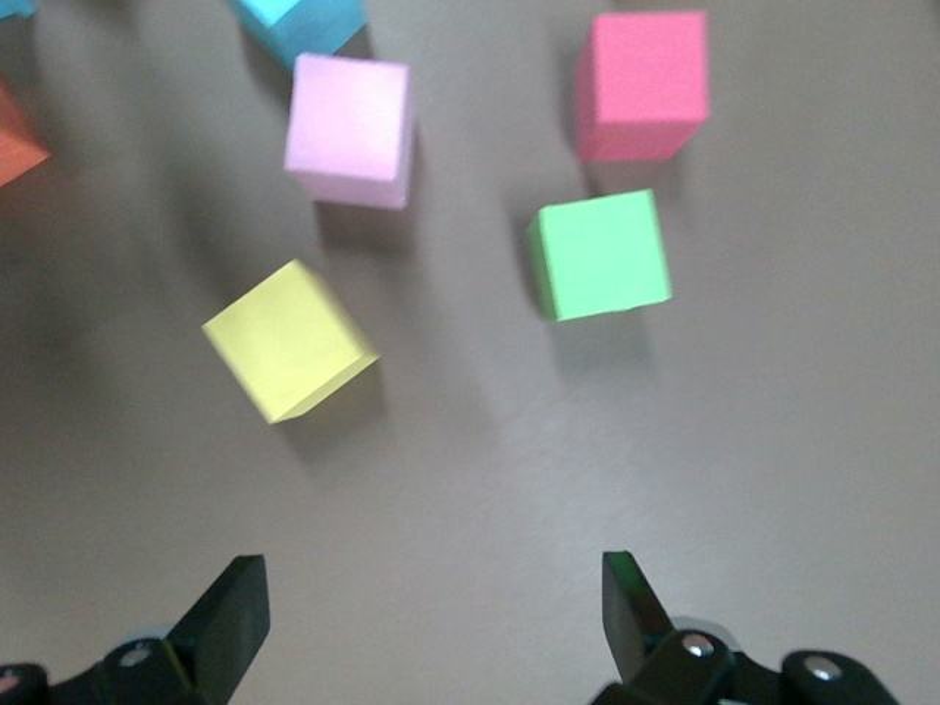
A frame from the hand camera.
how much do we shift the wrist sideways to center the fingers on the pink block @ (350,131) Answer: 5.3 cm to the left to line up with the pink block @ (350,131).
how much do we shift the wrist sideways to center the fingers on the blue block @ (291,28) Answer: 8.9 cm to the left to line up with the blue block @ (291,28).
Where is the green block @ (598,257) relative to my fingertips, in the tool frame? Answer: Using the gripper's own axes, the move from the fingertips to the green block @ (598,257) is 7.9 cm to the right, 9.5 cm up and 15.1 cm forward.
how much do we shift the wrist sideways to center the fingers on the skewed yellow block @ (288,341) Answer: 8.5 cm to the left to line up with the skewed yellow block @ (288,341).
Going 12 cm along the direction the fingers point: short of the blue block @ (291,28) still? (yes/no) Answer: Yes.
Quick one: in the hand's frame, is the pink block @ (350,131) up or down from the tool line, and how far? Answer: In the end effector's frame, the vertical correction needed to align with the pink block @ (350,131) is 16.1 cm up.
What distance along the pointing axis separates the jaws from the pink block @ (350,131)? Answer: Something like 15.8 cm.
